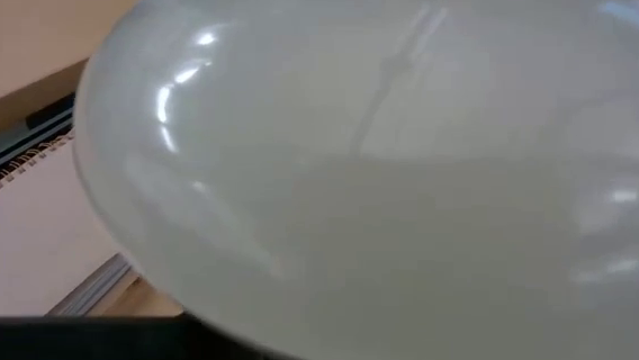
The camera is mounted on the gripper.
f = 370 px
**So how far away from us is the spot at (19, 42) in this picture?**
15.8in

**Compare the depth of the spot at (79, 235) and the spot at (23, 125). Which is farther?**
The spot at (23, 125)

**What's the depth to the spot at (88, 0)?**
19.6in

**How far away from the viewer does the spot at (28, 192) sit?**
9.9in

